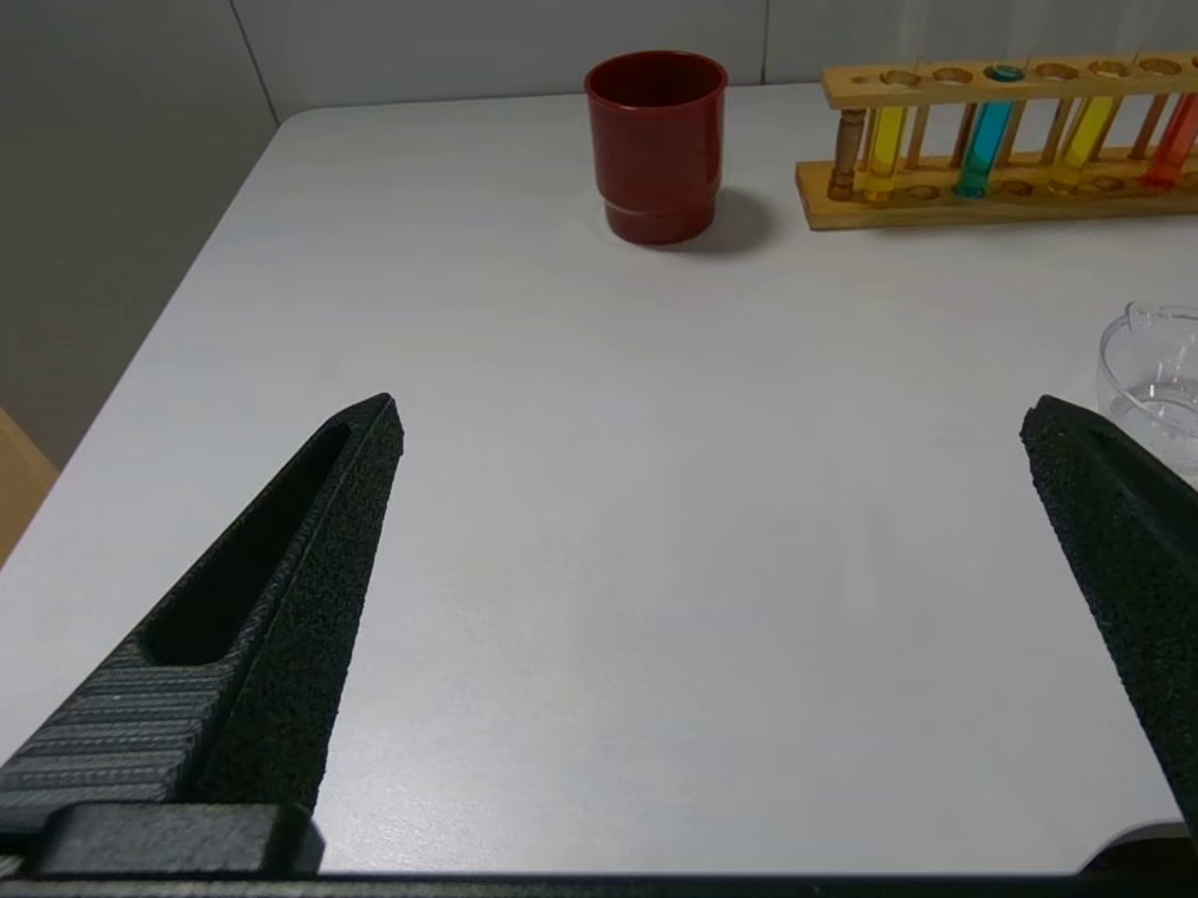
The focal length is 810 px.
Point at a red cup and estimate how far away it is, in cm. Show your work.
Pixel: (653, 89)
Endpoints: (655, 51), (655, 243)
Span in pixels = 243 - 51 = 192 px
Real span ≈ 11.5 cm
Distance = focal length * real span / span in pixels = 810 * 11.5 / 192 = 48.5 cm
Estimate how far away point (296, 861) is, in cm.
6.3
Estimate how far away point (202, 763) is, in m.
0.068
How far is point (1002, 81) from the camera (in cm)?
44.5
